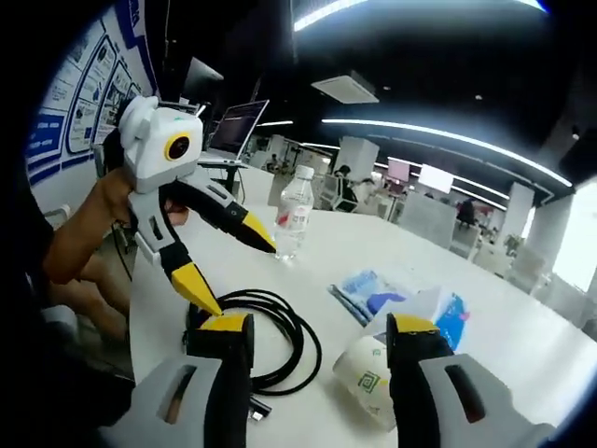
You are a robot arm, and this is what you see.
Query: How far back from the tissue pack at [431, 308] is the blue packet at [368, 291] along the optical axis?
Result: It's 5.1 inches farther away.
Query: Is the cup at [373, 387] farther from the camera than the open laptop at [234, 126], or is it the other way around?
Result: The more distant is the open laptop.
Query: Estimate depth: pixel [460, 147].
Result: It's roughly 138.1 inches from the lens.
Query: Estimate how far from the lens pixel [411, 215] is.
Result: The depth is 58.9 inches.
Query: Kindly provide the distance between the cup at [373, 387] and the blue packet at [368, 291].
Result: 8.5 inches or so.
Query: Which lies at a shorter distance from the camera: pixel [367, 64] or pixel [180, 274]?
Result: Pretty sure it's pixel [180, 274].
